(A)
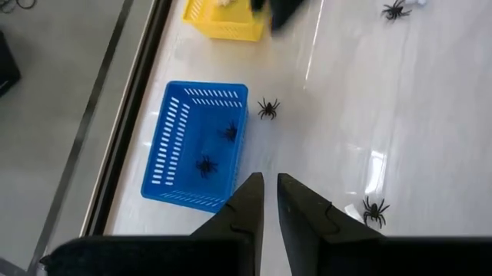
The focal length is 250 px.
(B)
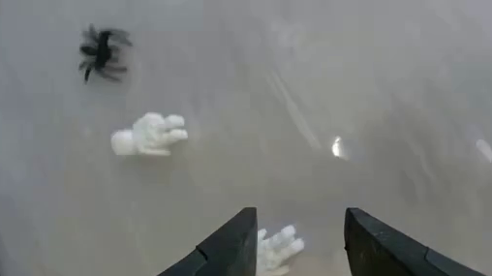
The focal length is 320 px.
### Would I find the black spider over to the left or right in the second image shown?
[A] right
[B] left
[B]

